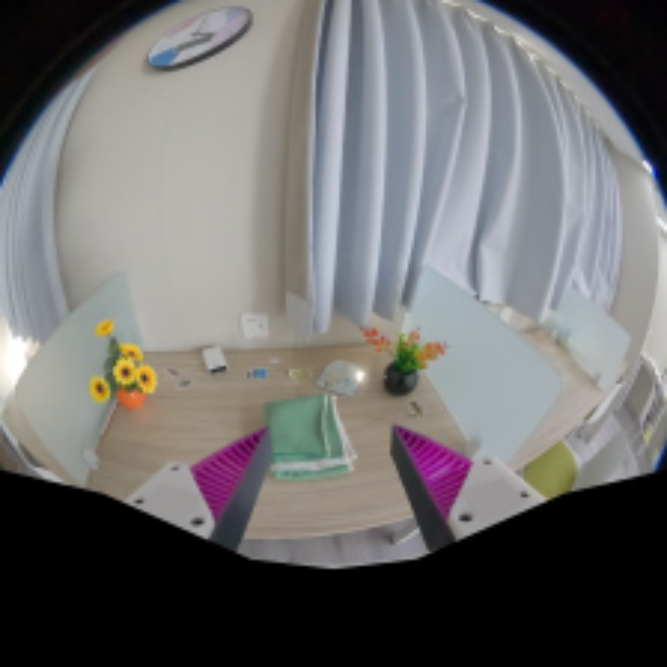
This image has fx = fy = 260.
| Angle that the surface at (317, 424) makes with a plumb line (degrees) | 87 deg |
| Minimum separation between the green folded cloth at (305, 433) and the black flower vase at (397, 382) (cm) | 18.4 cm |
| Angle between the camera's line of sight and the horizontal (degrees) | 32 deg |
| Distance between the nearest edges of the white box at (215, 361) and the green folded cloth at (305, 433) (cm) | 22.7 cm |
